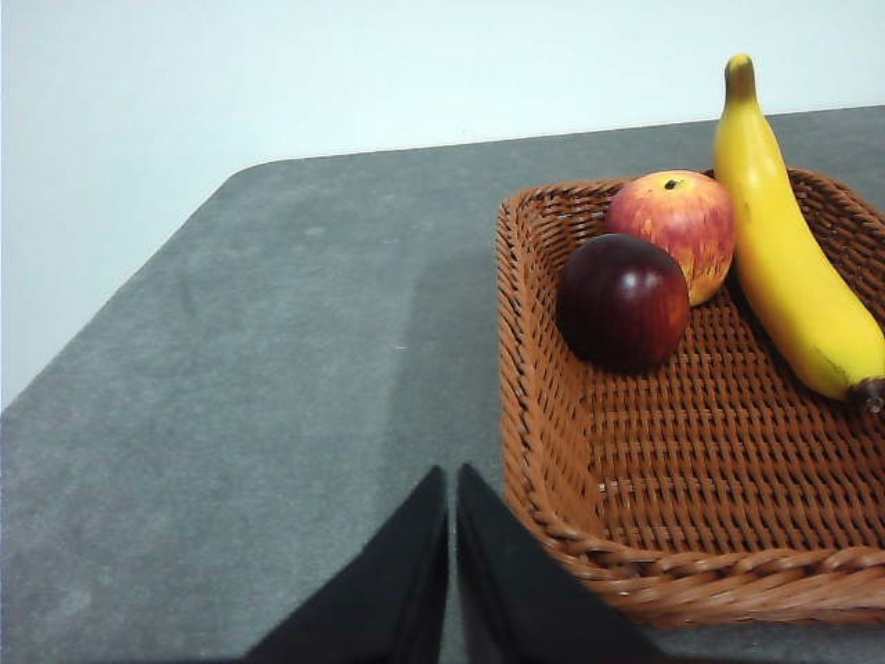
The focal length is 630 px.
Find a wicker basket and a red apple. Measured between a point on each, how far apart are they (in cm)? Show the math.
Wicker basket: at (699, 487), depth ~ 25.1 cm
Red apple: at (681, 210), depth ~ 32.2 cm
Offset across the image ~ 12.5 cm
Depth offset = 32.2 - 25.1 = 7.1 cm
Distance = sqrt(offset across the image**2 + depth offset**2) = sqrt(12.5**2 + 7.1**2) = 14.4 cm
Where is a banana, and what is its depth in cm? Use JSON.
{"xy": [822, 328], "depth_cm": 27.5}
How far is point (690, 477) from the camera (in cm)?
25.6
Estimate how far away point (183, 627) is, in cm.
23.3
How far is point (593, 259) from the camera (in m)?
0.299
